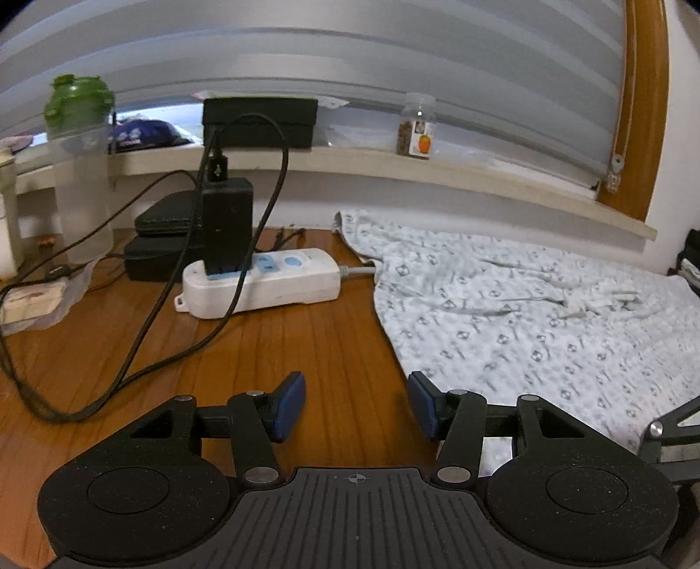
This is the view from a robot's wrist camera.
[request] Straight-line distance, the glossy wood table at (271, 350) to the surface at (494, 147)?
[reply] around 49.6 cm
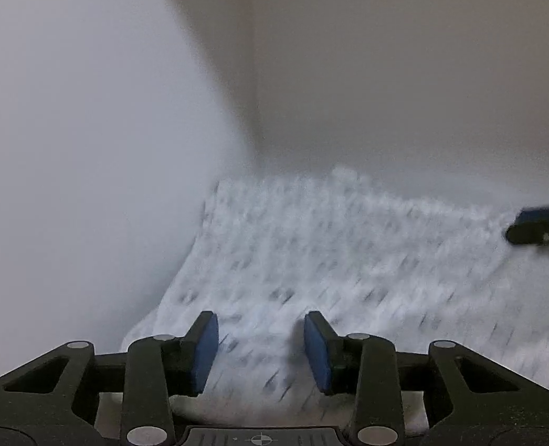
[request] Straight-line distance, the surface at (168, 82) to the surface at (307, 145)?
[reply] around 14.3 cm
